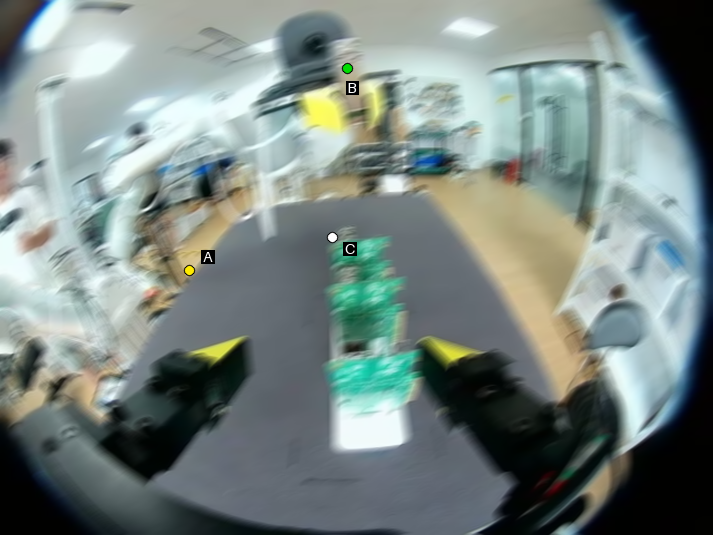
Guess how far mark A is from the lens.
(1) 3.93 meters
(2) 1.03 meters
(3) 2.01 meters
(3) 2.01 meters
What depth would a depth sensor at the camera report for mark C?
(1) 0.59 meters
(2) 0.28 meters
(1) 0.59 meters
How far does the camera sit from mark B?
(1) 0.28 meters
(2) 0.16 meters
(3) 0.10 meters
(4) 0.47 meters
(3) 0.10 meters
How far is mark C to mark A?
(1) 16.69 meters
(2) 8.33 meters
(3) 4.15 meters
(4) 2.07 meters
(4) 2.07 meters
